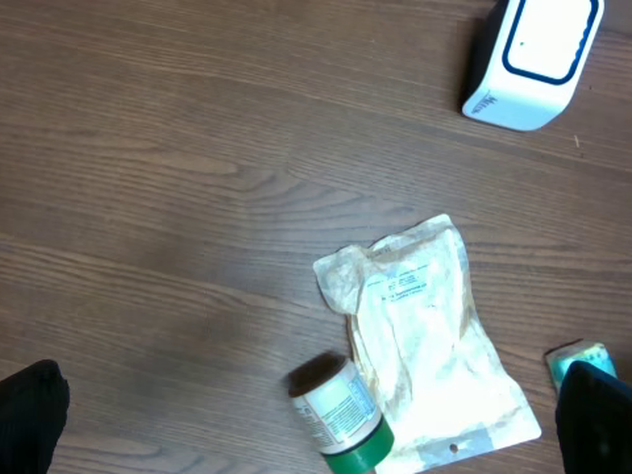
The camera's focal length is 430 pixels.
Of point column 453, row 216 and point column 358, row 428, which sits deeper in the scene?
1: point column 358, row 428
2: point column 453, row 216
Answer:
2
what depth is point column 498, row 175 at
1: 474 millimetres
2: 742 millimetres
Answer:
1
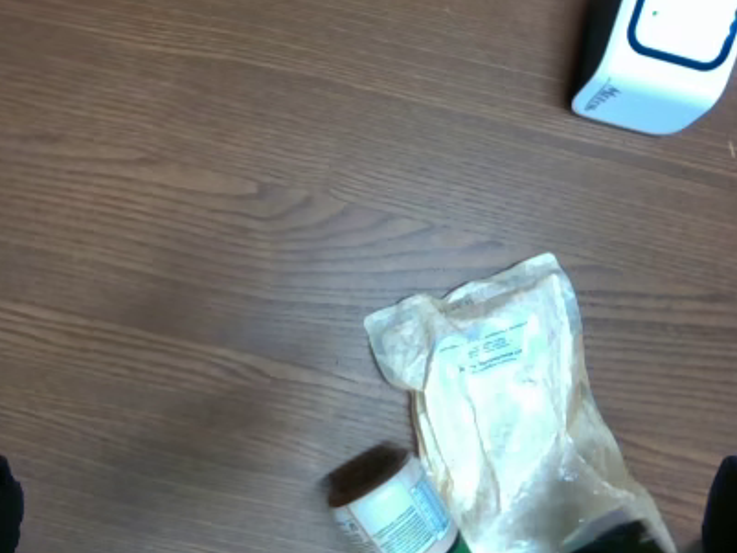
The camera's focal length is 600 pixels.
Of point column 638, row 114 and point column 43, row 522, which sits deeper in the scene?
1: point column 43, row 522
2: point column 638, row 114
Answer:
2
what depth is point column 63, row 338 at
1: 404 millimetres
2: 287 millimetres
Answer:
1
